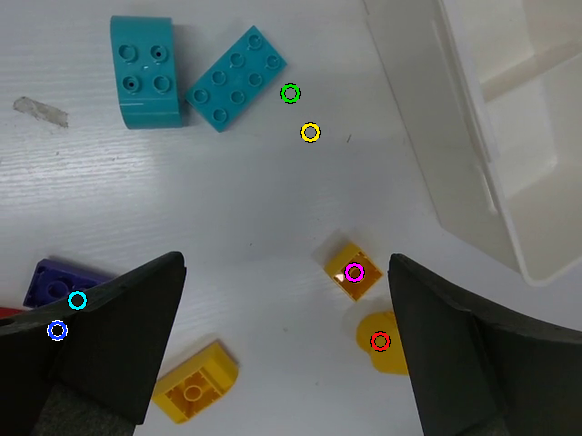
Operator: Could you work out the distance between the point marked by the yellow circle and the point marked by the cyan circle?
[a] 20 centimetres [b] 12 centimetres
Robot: [a] 20 centimetres
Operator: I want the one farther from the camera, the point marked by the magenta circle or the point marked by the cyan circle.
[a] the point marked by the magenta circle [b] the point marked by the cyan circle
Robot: [a] the point marked by the magenta circle
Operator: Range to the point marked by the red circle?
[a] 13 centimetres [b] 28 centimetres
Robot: [b] 28 centimetres
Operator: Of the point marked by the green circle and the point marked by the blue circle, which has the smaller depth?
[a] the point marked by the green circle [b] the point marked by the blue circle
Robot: [b] the point marked by the blue circle
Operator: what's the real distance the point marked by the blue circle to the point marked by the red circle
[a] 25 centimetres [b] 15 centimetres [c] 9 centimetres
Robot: [a] 25 centimetres
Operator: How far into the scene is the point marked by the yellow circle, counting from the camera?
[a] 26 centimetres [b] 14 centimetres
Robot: [a] 26 centimetres
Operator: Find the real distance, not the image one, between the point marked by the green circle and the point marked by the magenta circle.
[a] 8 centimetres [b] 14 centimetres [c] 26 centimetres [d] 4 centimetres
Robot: [b] 14 centimetres
